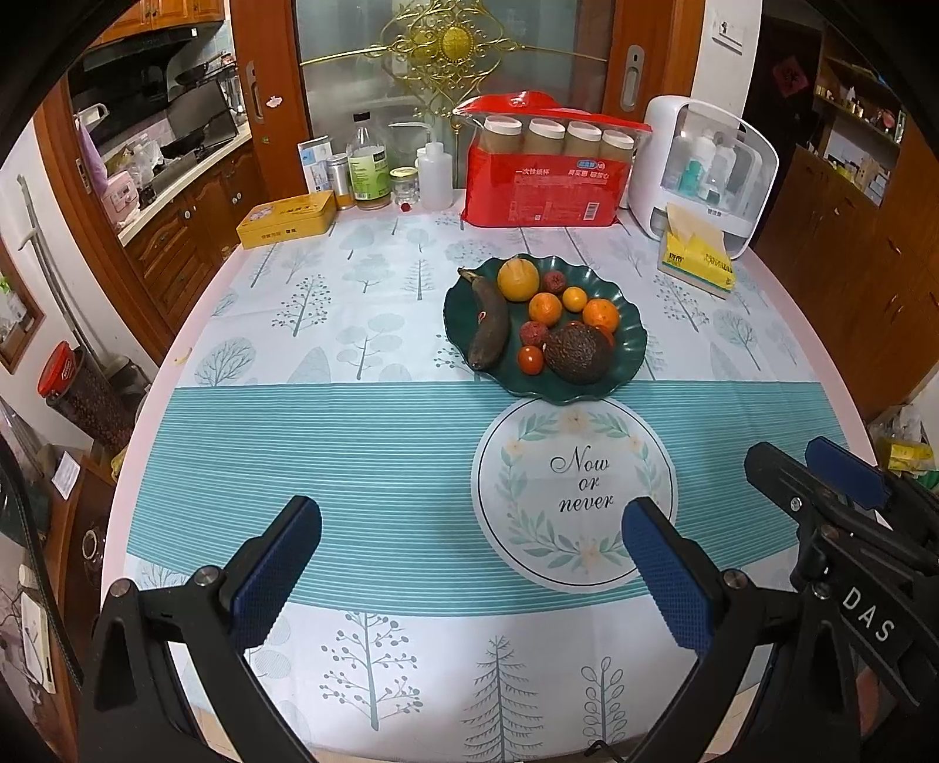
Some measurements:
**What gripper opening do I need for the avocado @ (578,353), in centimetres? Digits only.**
7.4

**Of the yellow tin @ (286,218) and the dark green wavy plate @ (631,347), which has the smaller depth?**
dark green wavy plate

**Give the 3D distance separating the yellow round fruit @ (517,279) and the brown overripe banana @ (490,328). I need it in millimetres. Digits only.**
86

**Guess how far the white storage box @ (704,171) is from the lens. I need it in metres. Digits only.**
0.482

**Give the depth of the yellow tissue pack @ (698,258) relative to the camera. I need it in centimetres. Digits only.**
46.4

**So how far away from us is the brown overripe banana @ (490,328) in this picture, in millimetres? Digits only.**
372

